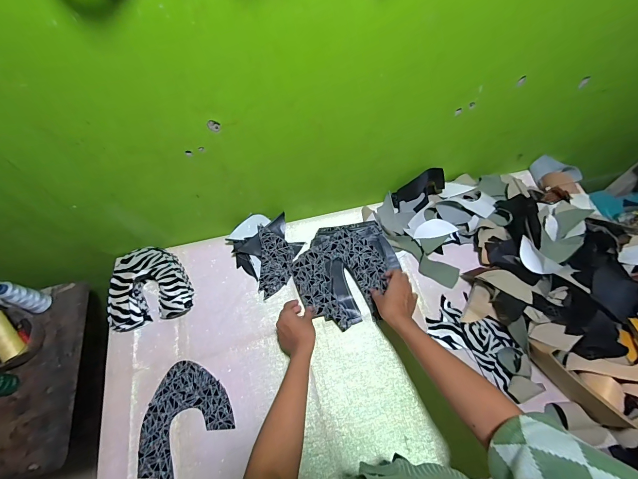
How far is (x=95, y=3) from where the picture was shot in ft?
1.173

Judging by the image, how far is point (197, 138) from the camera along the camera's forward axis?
1.792 ft

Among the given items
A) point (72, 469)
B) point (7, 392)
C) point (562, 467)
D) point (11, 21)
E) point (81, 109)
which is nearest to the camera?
point (562, 467)

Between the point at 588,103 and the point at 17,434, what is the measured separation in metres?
1.372

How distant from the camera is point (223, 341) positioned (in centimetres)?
70.7

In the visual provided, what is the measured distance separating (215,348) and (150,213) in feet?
1.088

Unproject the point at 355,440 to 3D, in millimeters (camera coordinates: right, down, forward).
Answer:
(69, 384, 608)

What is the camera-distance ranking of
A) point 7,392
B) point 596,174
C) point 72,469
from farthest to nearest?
point 72,469 → point 596,174 → point 7,392

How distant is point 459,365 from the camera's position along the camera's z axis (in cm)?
46.2

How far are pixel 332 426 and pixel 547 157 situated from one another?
2.701ft

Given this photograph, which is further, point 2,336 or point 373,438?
point 2,336

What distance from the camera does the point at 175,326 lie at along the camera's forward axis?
725 mm

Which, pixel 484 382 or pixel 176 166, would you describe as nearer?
pixel 484 382

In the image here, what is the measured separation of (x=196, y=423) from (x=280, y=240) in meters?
0.418

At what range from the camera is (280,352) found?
685 millimetres

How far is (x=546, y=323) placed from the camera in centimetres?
62.2

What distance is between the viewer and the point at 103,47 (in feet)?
1.313

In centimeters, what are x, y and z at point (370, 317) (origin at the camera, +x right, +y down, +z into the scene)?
(11.4, 17.3, 70.4)

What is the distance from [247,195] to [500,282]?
567mm

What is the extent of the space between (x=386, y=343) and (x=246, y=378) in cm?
30.5

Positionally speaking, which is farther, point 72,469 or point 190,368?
point 72,469

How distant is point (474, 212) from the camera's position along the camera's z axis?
0.720m

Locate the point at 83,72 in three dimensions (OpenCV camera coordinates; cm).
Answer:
(-31.3, -22.2, 42.1)
